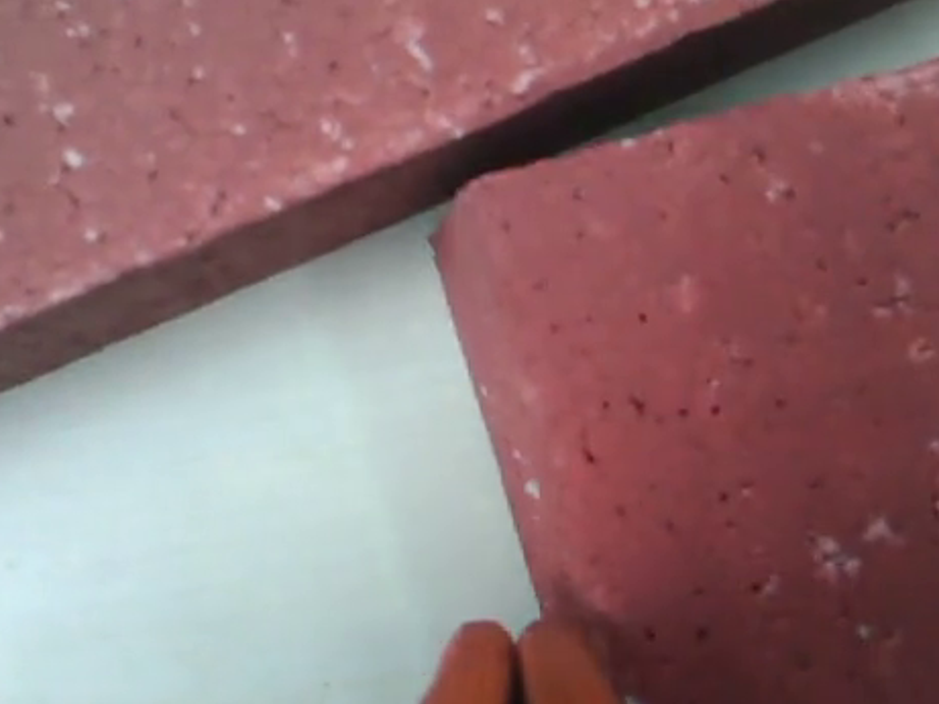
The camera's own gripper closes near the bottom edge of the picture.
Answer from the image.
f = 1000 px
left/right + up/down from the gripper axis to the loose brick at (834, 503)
right: 38 mm / up: 22 mm
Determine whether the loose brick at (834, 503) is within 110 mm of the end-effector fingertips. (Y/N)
Y
